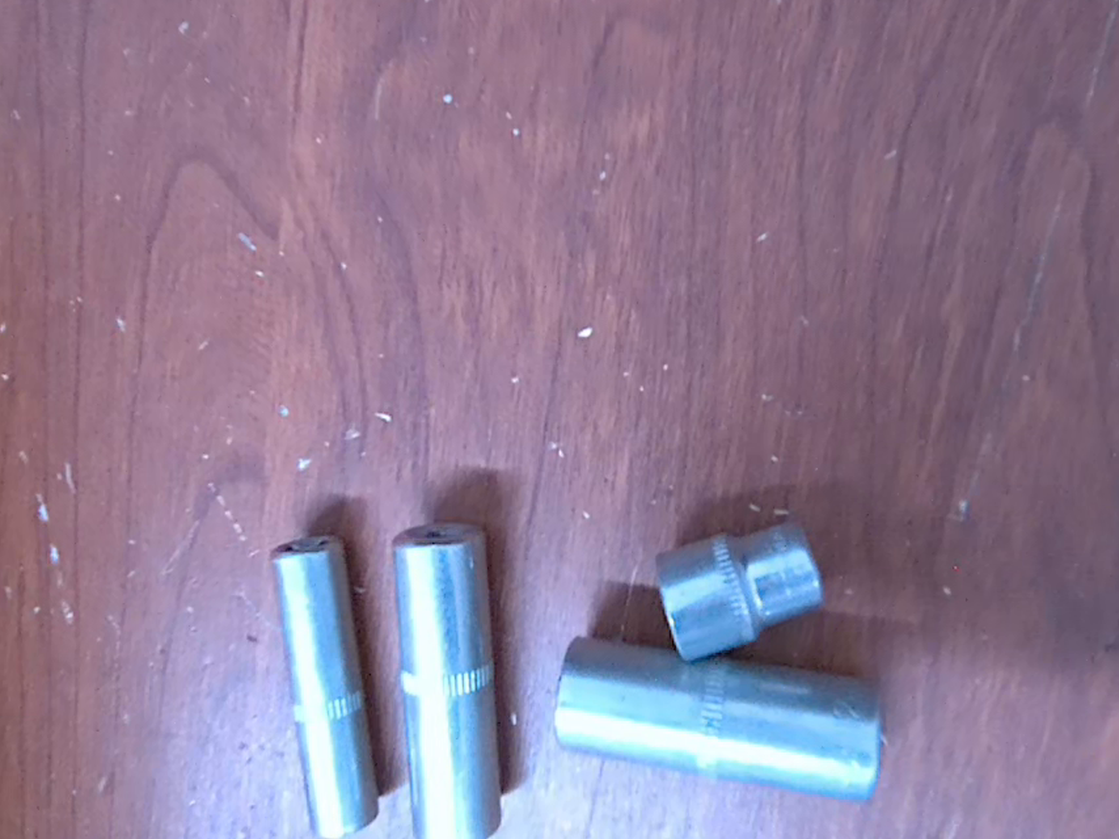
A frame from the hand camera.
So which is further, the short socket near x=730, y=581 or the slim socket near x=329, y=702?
slim socket

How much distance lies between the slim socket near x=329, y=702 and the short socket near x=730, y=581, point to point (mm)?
71

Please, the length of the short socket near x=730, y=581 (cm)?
2.2

